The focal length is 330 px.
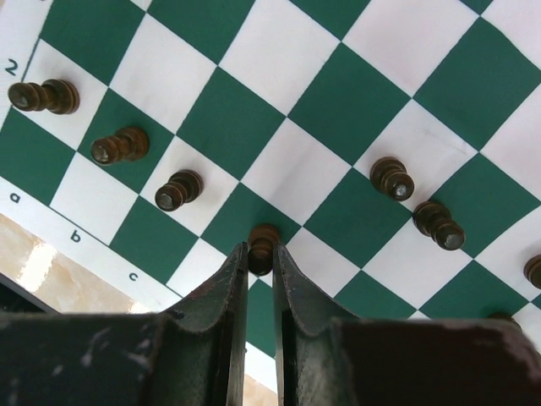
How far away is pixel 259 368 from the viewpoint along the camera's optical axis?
0.192 meters

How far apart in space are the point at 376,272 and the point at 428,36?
106mm

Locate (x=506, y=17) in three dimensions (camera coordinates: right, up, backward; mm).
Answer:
(90, 71, -124)

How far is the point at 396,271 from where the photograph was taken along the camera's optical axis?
0.533 ft

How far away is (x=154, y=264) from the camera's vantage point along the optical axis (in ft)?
0.584

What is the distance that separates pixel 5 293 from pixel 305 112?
0.211 m

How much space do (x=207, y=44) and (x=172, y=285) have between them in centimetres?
12.2

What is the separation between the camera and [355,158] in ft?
0.484

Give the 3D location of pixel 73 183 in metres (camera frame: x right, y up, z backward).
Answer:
(-0.101, 0.012, -0.168)

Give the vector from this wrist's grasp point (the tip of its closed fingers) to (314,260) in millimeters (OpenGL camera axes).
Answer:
(26, -7, -17)

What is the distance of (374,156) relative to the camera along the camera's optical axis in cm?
14.6

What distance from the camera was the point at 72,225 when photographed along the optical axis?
0.579ft

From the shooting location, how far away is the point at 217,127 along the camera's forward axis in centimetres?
15.1

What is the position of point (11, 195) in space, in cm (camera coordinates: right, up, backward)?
(-13.9, 0.5, -17.5)

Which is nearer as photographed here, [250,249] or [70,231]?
[250,249]

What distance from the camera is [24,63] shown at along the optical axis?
152mm

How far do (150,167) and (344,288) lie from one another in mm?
114

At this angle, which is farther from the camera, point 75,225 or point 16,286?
point 16,286

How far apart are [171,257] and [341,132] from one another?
4.22 inches

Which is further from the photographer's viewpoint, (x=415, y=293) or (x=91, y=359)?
(x=415, y=293)

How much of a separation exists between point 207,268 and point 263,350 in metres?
0.058

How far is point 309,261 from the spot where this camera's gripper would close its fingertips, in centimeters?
3.0

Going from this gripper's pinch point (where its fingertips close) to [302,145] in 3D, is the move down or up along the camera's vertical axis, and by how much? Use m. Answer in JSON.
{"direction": "up", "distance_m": 0.047}

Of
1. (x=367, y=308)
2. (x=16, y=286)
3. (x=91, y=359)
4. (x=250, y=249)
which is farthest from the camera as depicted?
(x=16, y=286)

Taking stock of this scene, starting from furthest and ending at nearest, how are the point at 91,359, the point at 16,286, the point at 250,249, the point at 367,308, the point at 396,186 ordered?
the point at 16,286
the point at 367,308
the point at 250,249
the point at 396,186
the point at 91,359

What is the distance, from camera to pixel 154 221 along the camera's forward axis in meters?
0.170

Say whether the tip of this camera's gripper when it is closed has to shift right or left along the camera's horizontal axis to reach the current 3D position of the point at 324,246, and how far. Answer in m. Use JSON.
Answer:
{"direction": "right", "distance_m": 0.030}
